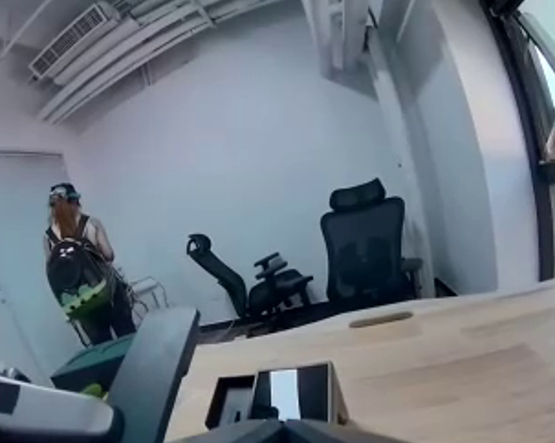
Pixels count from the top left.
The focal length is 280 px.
**Question:** Could you estimate how far the point at (226, 154) is from the camera, in m? No need to be exact. Answer in JSON.
**Answer:** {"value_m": 2.4}

**Question:** How far away from the viewer does the point at (446, 401) sit, in m? No need to be exact. Answer in JSON.
**Answer:** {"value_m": 0.2}

**Question:** Does the point at (48, 171) sit beyond the 3.4m mark from the camera? Answer in JSON.
**Answer:** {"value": false}

**Question:** Would you say the point at (297, 271) or the point at (431, 143) is farther from the camera? Answer in JSON.
**Answer:** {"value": "point at (297, 271)"}

